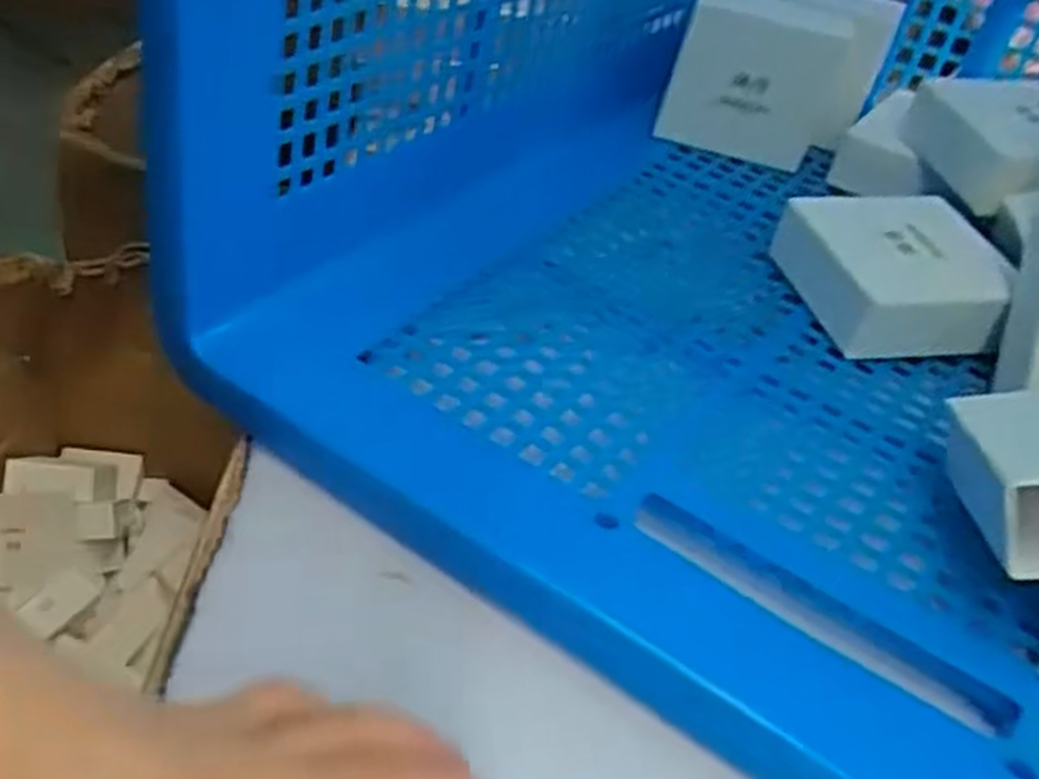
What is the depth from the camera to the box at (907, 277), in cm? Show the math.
Opposite edges: (781, 272), (1015, 269)
Real size across the view ≈ 11.9 cm
Apparent size = √((1015 − 781)² + (272 − 269)²) = 234 px
Focal length ≈ 990 px
Distance = focal length × real size / apparent size = 990 × 11.9 / 234 = 50.3 cm
